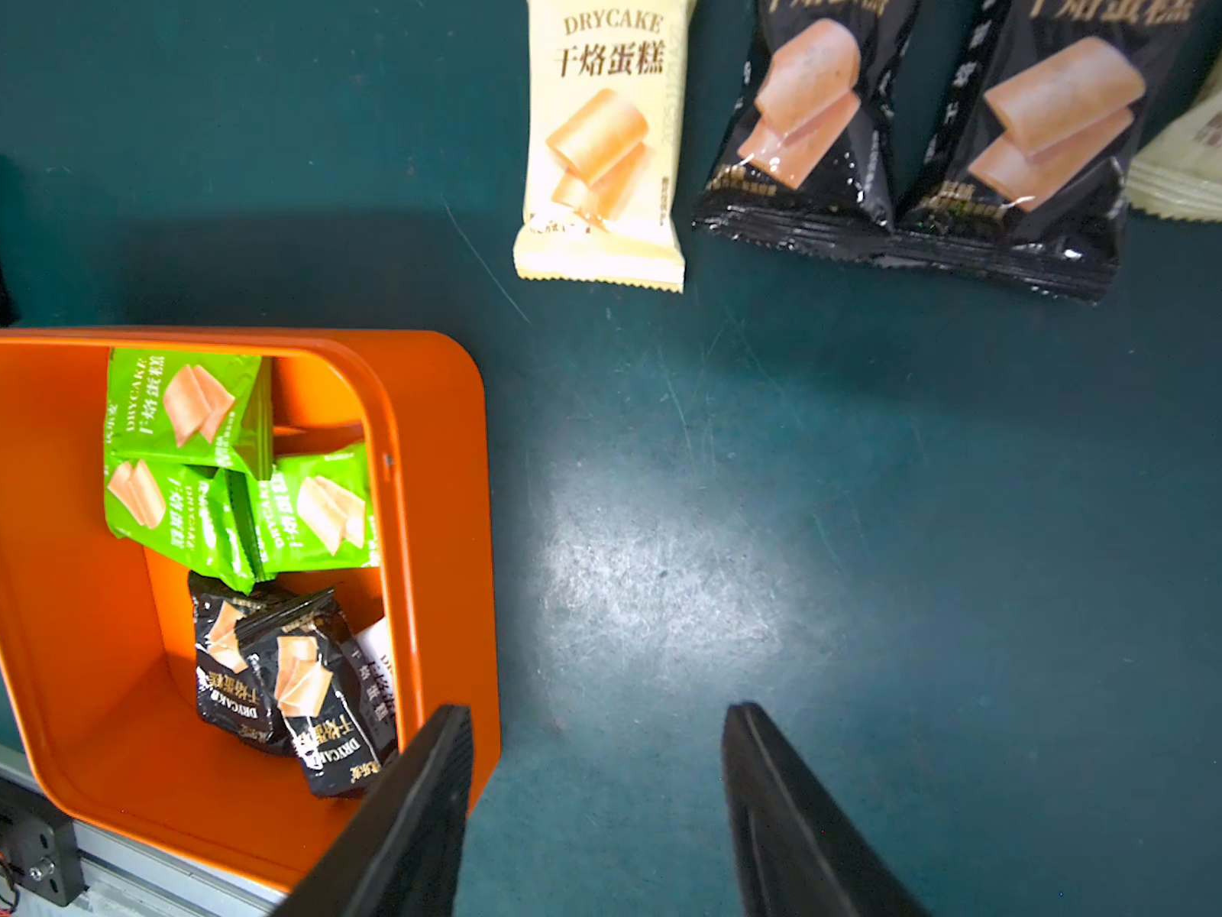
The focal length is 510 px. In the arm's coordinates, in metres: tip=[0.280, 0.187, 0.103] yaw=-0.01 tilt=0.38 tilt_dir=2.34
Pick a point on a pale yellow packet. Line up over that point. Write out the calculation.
Pale yellow packet: at (602, 144)
Where the gripper would land: (647, 552)
Offset right in the picture ≈ -0.015 m
Offset up in the picture ≈ 0.123 m
Picture right, in the arm's axes = (cos(yaw), sin(yaw)) = (cos(-0.01), sin(-0.01)) = (1.000, -0.010)
Picture up, in the arm's axes = (-sin(yaw), cos(yaw)) = (0.010, 1.000)
Move = offset right * picture right + offset up * picture up = -0.015 * (1.000, -0.010) + 0.123 * (0.010, 1.000) = (-0.014, 0.123) m
New position = tip + move = (0.280, 0.187) + (-0.014, 0.123) = (0.266, 0.310) m
Distance to move = sqrt((-0.014)^2 + 0.123^2) = 0.124 m
Lined up before moving (within 0.02 m)? 0.124 >= 0.02, so no
